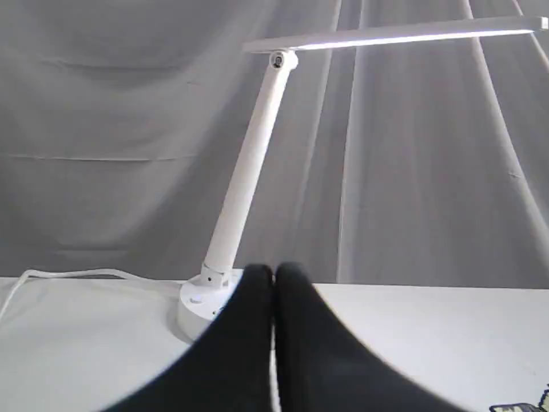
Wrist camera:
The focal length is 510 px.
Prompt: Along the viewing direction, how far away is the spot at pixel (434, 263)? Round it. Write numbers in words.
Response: one hundred fifty-three centimetres

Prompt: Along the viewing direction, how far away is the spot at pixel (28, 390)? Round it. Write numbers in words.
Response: forty-seven centimetres

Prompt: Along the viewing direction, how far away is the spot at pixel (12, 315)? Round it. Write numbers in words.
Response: fifty-nine centimetres

